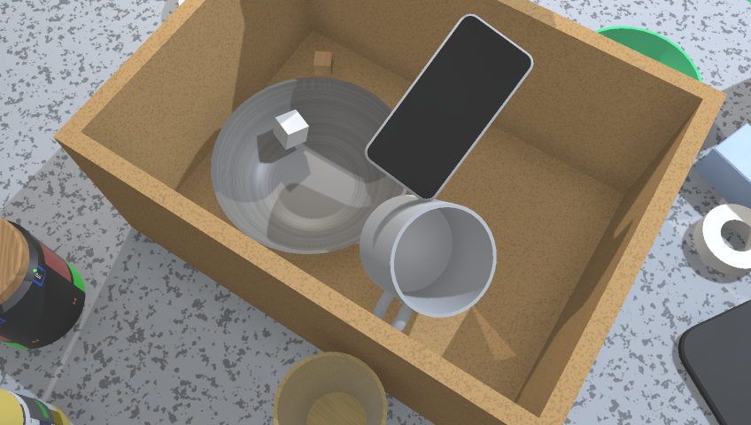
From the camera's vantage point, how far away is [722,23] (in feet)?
2.407

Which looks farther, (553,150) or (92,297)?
(553,150)

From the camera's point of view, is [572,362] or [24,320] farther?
[24,320]

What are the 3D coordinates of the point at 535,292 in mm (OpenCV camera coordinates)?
(147, 74, 603)

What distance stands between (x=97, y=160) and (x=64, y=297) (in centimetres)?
15.5

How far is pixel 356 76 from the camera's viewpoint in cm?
69.9

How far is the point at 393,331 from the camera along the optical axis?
1.372 feet

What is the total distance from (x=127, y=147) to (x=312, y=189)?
177 mm

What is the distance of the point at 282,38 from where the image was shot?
0.671 m

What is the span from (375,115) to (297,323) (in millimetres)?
220

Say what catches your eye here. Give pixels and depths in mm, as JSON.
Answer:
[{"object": "phone", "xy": [448, 107], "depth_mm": 510}, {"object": "mug", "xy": [427, 257], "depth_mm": 585}]

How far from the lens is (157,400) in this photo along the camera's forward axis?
56.5 centimetres

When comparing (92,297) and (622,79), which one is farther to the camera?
(92,297)

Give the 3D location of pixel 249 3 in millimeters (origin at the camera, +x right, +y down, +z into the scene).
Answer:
(-113, -186, 585)

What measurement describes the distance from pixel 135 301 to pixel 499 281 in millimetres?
335

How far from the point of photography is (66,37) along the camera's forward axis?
0.721 m

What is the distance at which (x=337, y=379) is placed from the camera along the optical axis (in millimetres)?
533

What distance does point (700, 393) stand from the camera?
0.569 meters
